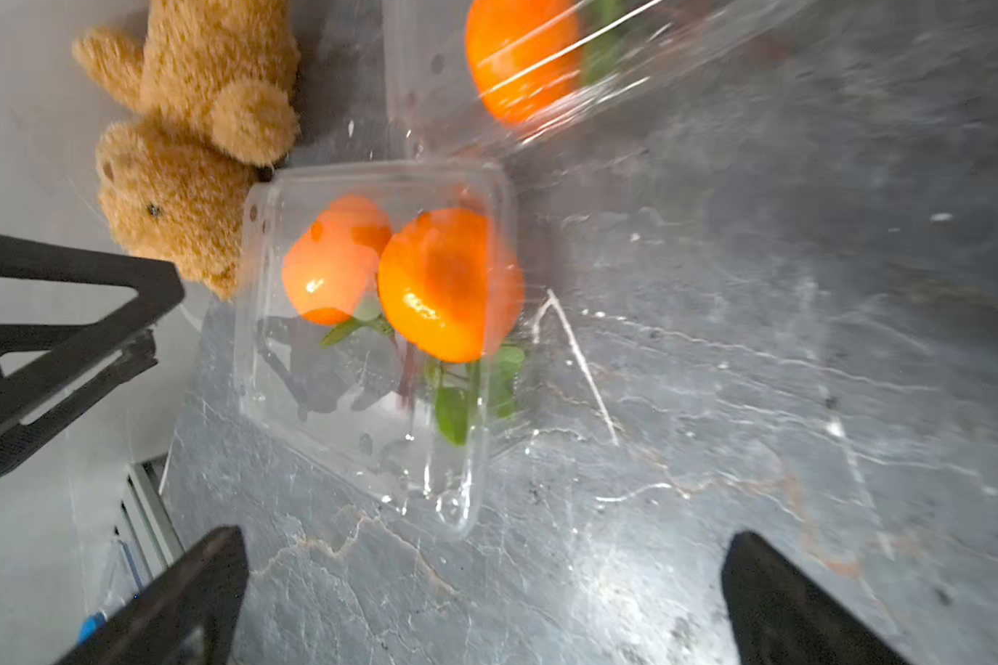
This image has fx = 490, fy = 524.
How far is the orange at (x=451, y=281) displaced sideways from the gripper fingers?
17 mm to the left
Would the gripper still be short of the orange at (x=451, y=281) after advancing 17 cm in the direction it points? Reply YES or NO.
NO
